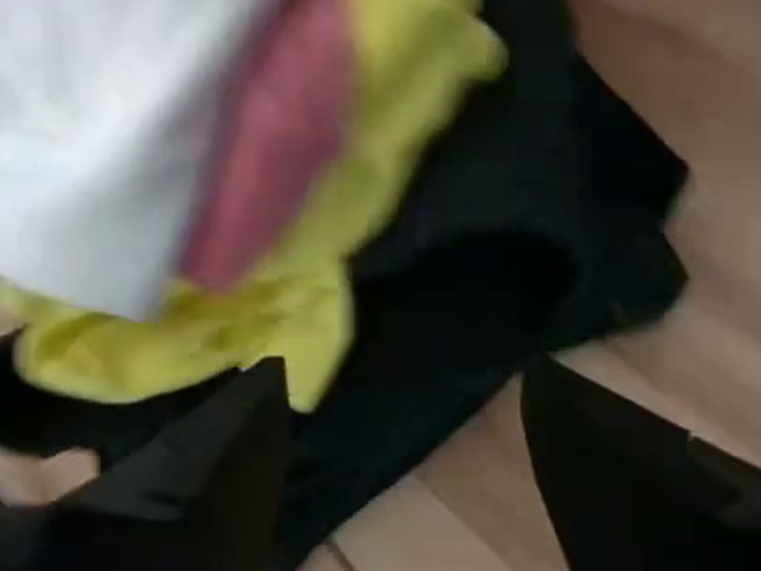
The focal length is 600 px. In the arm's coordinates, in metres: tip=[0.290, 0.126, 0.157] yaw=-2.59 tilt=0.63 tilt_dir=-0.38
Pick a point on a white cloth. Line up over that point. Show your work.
White cloth: pixel (73, 138)
Where the gripper would land: (542, 374)
Error right in the picture ≈ -0.105 m
Error up in the picture ≈ 0.067 m
Picture right, in the arm's axes = (cos(yaw), sin(yaw)) = (cos(-2.59), sin(-2.59)) = (-0.852, -0.524)
Picture up, in the arm's axes = (-sin(yaw), cos(yaw)) = (0.524, -0.852)
Move = error right × picture right + error up × picture up = -0.105 × (-0.852, -0.524) + 0.067 × (0.524, -0.852) = (0.125, -0.002) m
New position = tip + move = (0.290, 0.126) + (0.125, -0.002) = (0.415, 0.124) m
Distance to move = √(0.125² + (-0.002)²) = 0.125 m
Lined up already (within 0.02 m)? 0.125 ≥ 0.02, so no
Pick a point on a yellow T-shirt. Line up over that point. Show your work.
Yellow T-shirt: pixel (158, 349)
Where the gripper would land: (542, 374)
Error right in the picture ≈ -0.154 m
Error up in the picture ≈ 0.010 m
Picture right, in the arm's axes = (cos(yaw), sin(yaw)) = (cos(-2.59), sin(-2.59)) = (-0.852, -0.524)
Picture up, in the arm's axes = (-sin(yaw), cos(yaw)) = (0.524, -0.852)
Move = error right × picture right + error up × picture up = -0.154 × (-0.852, -0.524) + 0.010 × (0.524, -0.852) = (0.136, 0.072) m
New position = tip + move = (0.290, 0.126) + (0.136, 0.072) = (0.426, 0.198) m
Distance to move = √(0.136² + 0.072²) = 0.154 m
Lined up already (within 0.02 m)? 0.154 ≥ 0.02, so no
